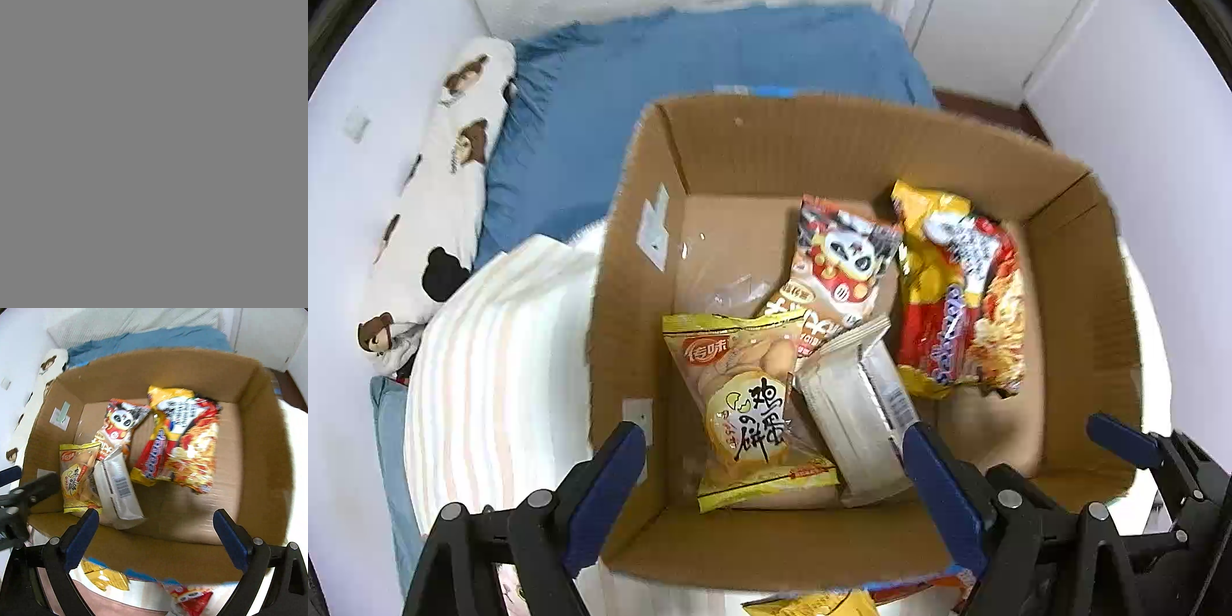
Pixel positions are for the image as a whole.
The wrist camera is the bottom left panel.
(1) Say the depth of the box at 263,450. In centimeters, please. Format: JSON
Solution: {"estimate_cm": 13.7}
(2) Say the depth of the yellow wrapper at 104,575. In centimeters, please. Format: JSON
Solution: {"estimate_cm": 20.5}
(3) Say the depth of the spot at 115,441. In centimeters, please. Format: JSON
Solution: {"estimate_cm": 22.4}
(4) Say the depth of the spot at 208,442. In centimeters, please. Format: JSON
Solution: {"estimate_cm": 18.1}
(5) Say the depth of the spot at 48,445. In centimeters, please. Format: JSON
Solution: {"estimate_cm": 21.2}
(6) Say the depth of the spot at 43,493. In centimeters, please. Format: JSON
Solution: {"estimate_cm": 9.1}
